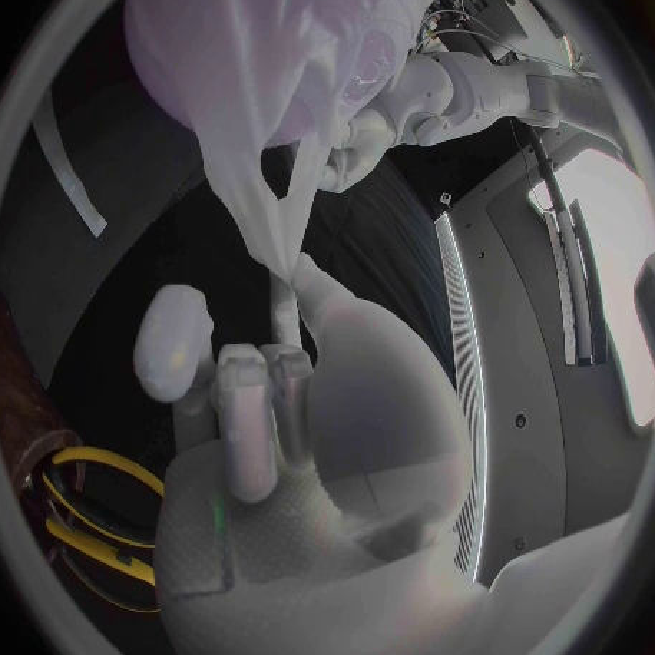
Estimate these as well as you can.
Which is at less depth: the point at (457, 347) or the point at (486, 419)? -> The point at (486, 419) is closer.
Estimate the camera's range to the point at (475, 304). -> I'd estimate 4.6 feet.
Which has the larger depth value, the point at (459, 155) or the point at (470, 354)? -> It would be the point at (459, 155).
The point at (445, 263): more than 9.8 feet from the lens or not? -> nope
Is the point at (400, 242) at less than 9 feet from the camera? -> yep
